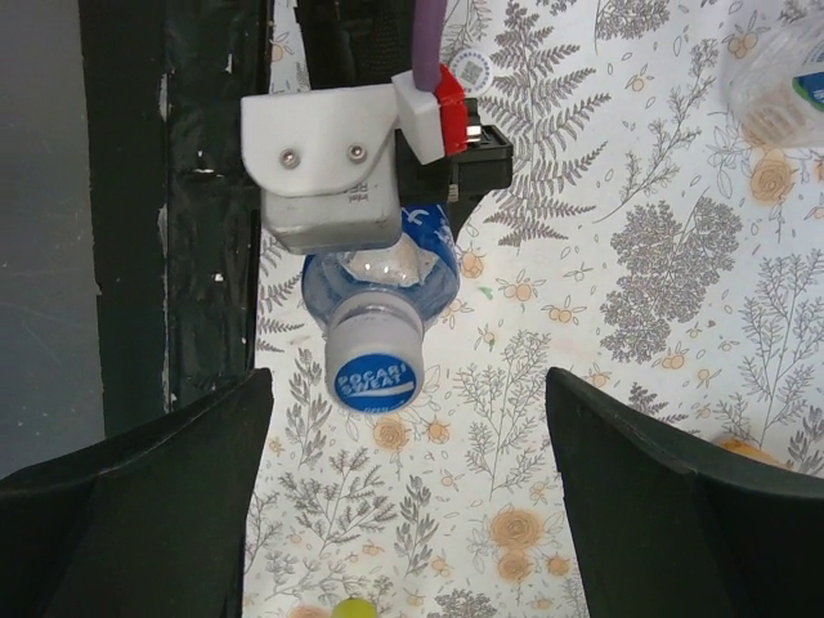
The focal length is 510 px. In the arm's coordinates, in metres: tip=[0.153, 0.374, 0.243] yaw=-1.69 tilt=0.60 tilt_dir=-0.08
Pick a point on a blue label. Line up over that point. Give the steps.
Blue label: pixel (376, 383)
Where the gripper would land: (407, 379)
Gap right in the image ≈ -0.009 m
Gap up in the image ≈ -0.001 m
Image right, in the arm's axes = (cos(yaw), sin(yaw)) = (cos(-1.69), sin(-1.69)) = (-0.119, -0.993)
Image up, in the arm's axes = (-sin(yaw), cos(yaw)) = (0.993, -0.119)
Move = gap right · image right + gap up · image up = -0.009 · (-0.119, -0.993) + (-0.001) · (0.993, -0.119) = (0.000, 0.009) m
New position = tip + move = (0.153, 0.374) + (0.000, 0.009) = (0.153, 0.383) m
Length of the move = √(0.000² + 0.009²) = 0.009 m
Lined up to begin with (within 0.02 m)? 0.009 < 0.02, so yes
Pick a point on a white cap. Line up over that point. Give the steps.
White cap: pixel (376, 328)
Where the gripper would land: (407, 379)
Gap right in the image ≈ -0.009 m
Gap up in the image ≈ 0.014 m
Image right, in the arm's axes = (cos(yaw), sin(yaw)) = (cos(-1.69), sin(-1.69)) = (-0.119, -0.993)
Image up, in the arm's axes = (-sin(yaw), cos(yaw)) = (0.993, -0.119)
Move = gap right · image right + gap up · image up = -0.009 · (-0.119, -0.993) + 0.014 · (0.993, -0.119) = (0.015, 0.007) m
New position = tip + move = (0.153, 0.374) + (0.015, 0.007) = (0.168, 0.381) m
Length of the move = √(0.015² + 0.007²) = 0.017 m
Lined up to begin with (within 0.02 m)? 0.017 < 0.02, so yes
